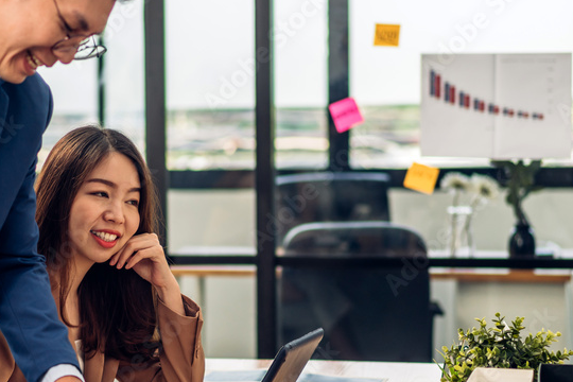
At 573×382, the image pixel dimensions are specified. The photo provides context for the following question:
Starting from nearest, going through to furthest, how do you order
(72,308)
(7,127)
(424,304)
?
(7,127) → (72,308) → (424,304)

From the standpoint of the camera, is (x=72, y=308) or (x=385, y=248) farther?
(x=385, y=248)

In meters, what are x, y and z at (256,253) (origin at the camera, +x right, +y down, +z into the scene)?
(-0.12, 0.25, 3.92)

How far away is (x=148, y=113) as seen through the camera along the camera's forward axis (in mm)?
3885

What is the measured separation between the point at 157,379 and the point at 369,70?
2204mm

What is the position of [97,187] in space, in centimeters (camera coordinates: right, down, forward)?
(-42, -1, 207)

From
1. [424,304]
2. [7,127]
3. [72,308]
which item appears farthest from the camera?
[424,304]

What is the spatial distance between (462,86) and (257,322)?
126 cm

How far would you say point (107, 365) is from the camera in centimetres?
206

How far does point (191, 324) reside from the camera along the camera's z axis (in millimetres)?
2012

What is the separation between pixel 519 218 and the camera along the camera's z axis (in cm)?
392

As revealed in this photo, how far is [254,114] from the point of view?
390 centimetres

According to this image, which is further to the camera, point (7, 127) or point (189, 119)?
point (189, 119)

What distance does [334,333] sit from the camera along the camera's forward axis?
152 inches

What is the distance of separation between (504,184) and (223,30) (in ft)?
4.21

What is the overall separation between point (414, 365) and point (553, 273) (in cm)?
162

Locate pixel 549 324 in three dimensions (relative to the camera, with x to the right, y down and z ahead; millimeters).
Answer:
(1053, 539, 3963)

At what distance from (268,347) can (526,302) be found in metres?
1.06

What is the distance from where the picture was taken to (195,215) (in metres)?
3.96

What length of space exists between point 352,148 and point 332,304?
635 mm

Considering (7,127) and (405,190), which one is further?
(405,190)

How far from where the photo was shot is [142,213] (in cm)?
218

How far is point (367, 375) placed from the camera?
233cm
